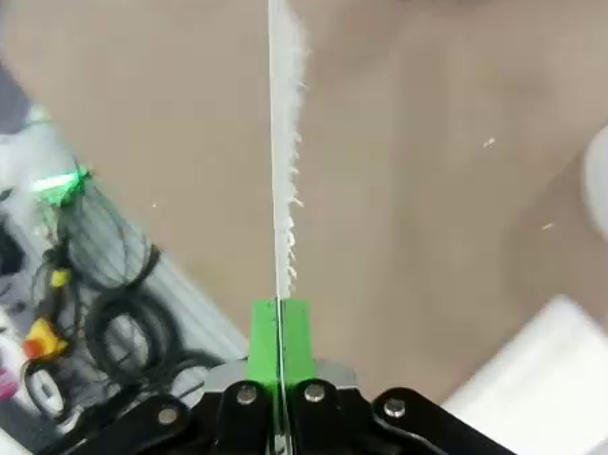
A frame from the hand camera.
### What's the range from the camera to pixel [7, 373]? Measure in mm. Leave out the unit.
973

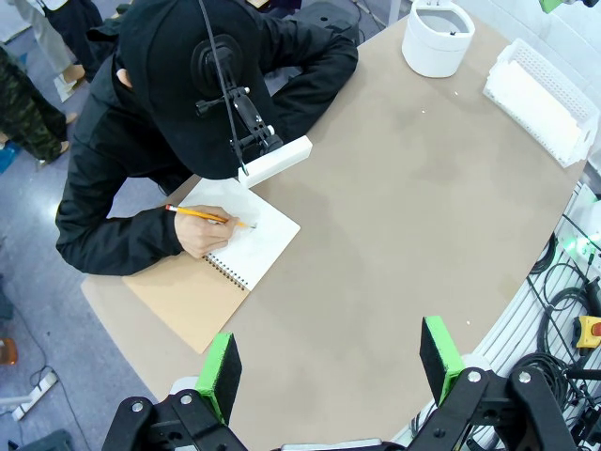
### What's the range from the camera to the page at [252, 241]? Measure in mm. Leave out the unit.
586

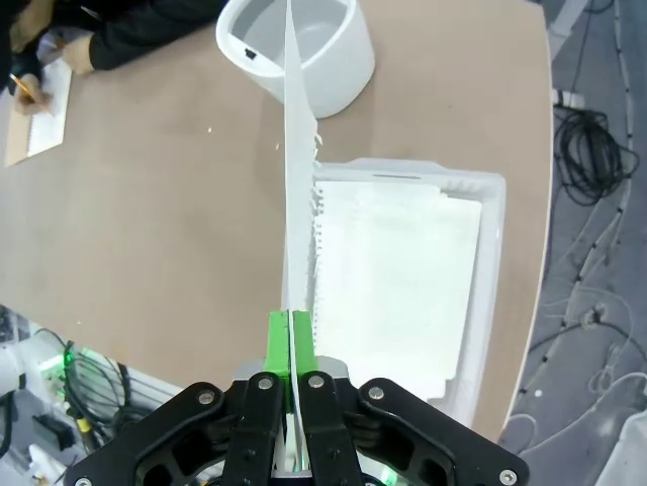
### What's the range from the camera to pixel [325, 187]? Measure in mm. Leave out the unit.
413

